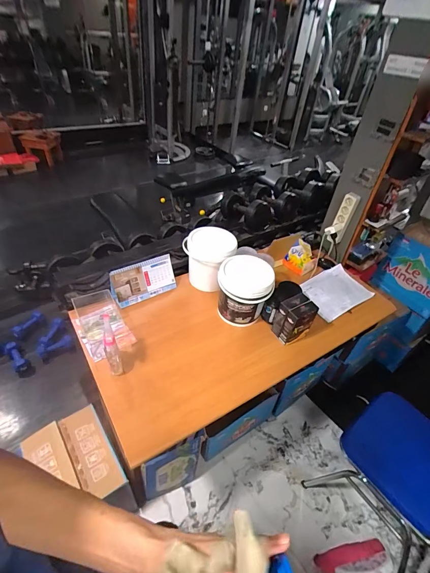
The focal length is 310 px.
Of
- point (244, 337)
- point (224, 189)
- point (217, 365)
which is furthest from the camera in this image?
point (224, 189)

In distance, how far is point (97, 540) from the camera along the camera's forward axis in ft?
1.006

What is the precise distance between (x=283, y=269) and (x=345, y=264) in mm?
468

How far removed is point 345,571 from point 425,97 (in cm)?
190.2

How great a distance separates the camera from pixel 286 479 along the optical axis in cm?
157.7

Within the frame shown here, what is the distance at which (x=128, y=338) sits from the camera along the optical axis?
3.639 ft

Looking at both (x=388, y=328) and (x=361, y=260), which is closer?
(x=361, y=260)

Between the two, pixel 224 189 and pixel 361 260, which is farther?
pixel 224 189

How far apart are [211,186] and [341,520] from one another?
2455 mm

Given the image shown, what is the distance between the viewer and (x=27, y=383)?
1941 mm

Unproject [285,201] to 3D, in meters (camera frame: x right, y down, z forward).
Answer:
(0.400, -0.481, 1.749)

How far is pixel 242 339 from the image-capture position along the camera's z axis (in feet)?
3.790

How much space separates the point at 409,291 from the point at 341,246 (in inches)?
23.79

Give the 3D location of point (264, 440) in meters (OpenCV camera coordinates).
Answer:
(0.275, 0.853, 1.708)

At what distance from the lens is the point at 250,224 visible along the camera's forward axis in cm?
171.1

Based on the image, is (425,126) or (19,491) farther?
(425,126)

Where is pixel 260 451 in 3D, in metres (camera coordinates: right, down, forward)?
(0.249, 0.892, 1.664)

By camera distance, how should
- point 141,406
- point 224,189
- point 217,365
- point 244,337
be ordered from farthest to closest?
point 224,189, point 244,337, point 217,365, point 141,406

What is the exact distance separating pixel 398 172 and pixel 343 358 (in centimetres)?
104.6

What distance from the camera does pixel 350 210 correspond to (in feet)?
5.028

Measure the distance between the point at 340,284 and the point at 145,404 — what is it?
3.429 ft

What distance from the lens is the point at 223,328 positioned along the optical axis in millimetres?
1200

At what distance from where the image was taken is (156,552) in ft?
0.953
